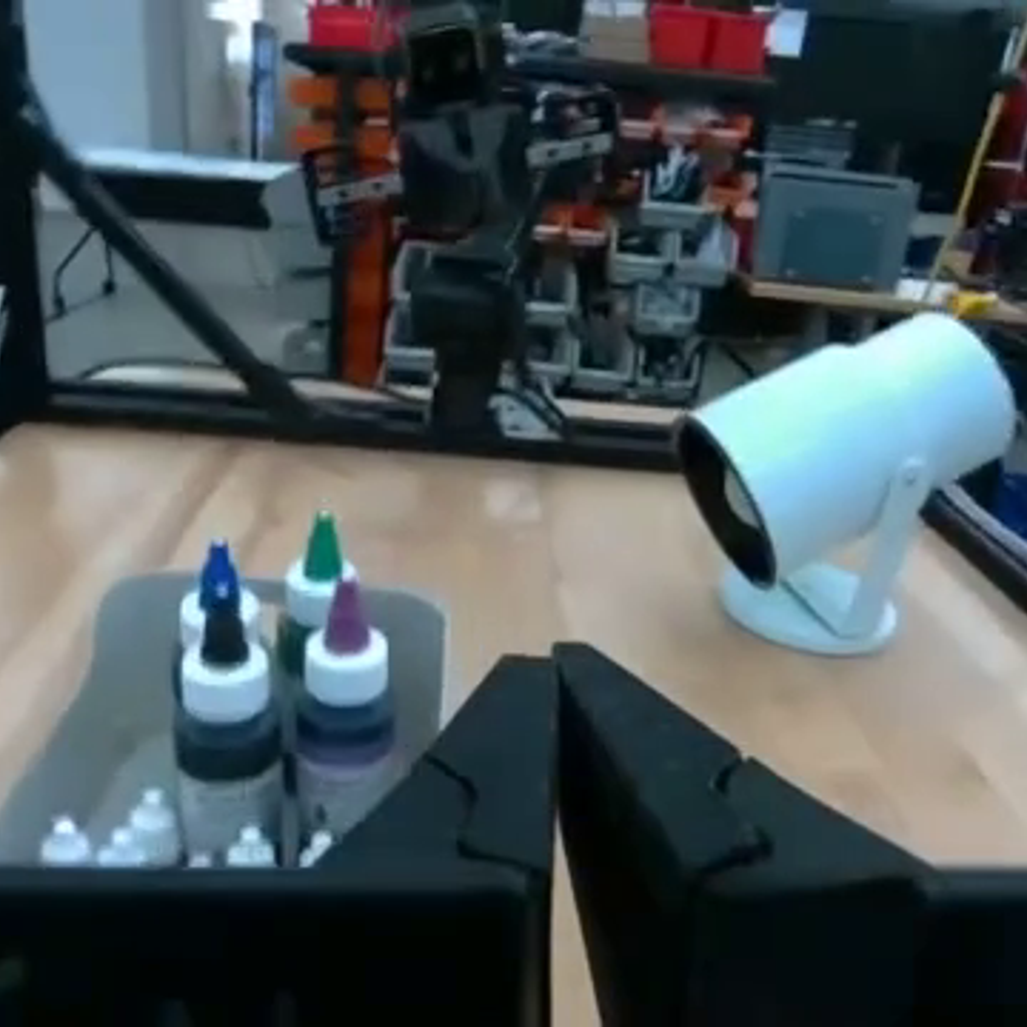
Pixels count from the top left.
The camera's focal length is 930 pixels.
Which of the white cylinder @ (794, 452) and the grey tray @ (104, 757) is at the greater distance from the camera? the white cylinder
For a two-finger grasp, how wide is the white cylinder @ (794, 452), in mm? 83 mm
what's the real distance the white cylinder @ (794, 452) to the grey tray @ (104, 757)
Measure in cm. 34.9 cm
